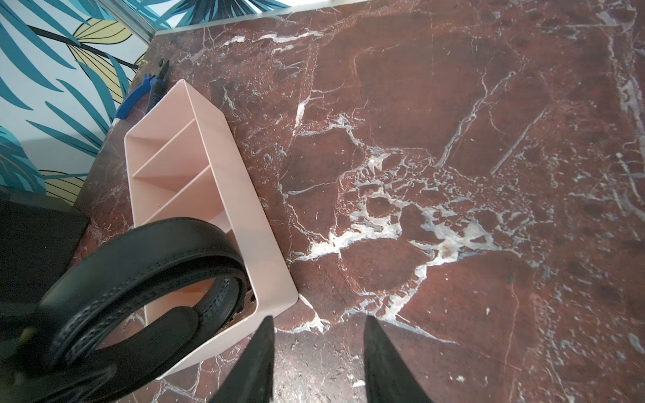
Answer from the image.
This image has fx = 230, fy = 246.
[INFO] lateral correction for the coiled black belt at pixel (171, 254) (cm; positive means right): -8.5
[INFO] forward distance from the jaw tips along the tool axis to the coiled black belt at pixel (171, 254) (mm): 40
